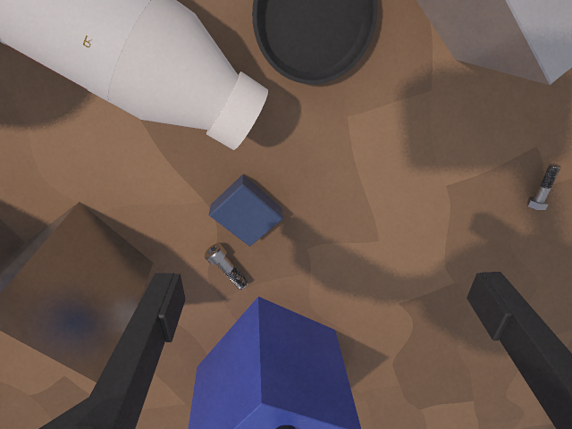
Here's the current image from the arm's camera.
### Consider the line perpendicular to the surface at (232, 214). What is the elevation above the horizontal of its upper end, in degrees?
About 90°

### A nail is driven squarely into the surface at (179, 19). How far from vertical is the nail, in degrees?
About 60°

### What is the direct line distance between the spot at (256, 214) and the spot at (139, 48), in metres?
About 0.10 meters

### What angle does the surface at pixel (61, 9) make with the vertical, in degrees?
About 81°

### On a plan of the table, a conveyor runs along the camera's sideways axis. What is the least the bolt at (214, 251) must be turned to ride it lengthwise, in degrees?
About 61°

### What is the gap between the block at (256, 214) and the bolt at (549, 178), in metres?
About 0.15 meters

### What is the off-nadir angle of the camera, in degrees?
About 32°

